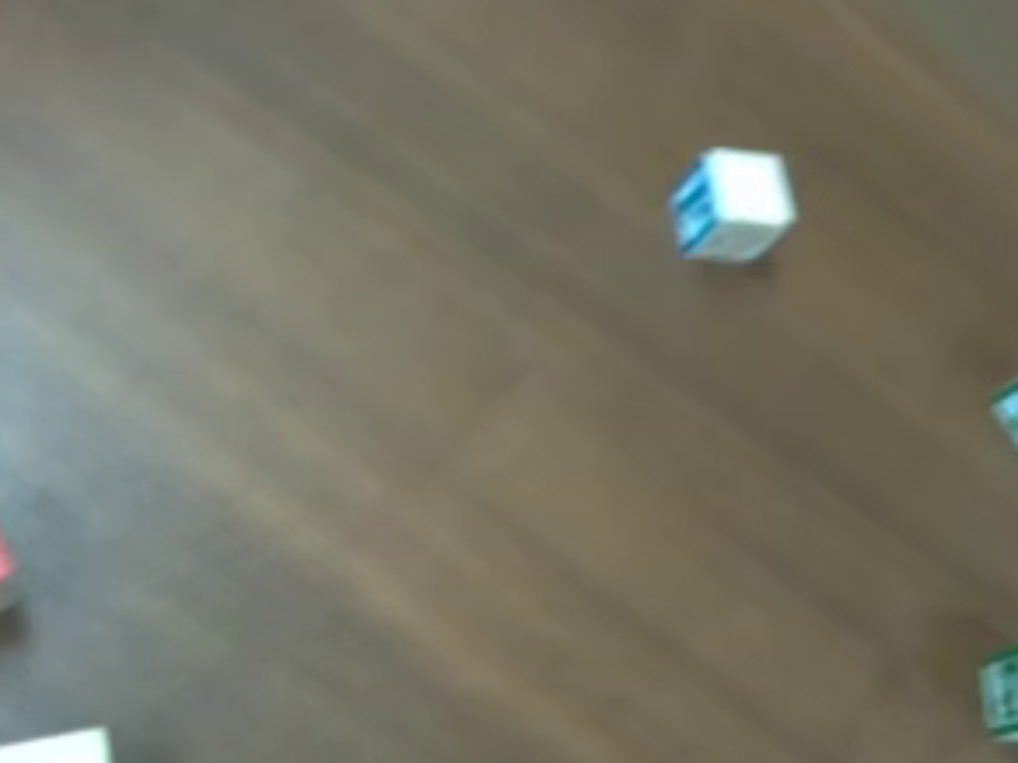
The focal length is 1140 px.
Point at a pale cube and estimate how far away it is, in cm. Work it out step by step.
Location: (725, 208)
Endpoints: (673, 204), (792, 204)
Span in pixels = 792 − 673 = 119 px
Actual span ≈ 4.4 cm
Distance = focal length × actual span ÷ span in pixels = 1140 × 4.4 ÷ 119 = 42.2 cm
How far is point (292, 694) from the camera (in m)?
0.311
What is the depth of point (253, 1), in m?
0.395
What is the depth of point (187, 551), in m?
0.314
